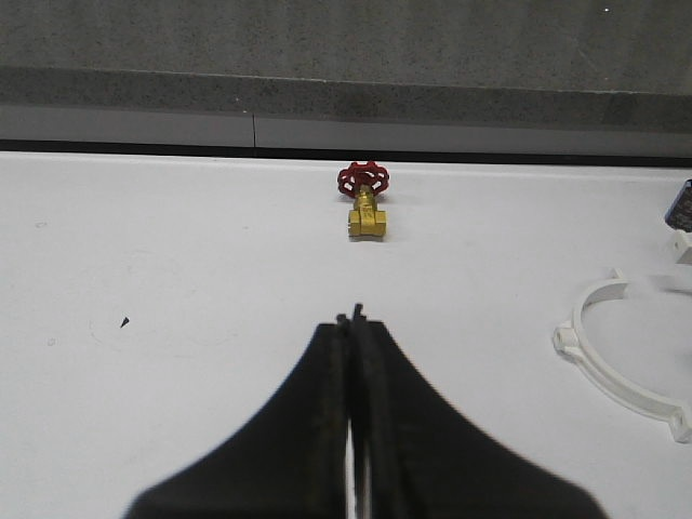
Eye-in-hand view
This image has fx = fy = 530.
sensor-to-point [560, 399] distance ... 38.7 cm
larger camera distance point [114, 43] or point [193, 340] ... Point [114, 43]
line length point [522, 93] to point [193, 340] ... 40.3 cm
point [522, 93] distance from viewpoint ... 55.2 cm
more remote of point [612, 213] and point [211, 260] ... Point [612, 213]
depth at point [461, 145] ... 60.4 cm
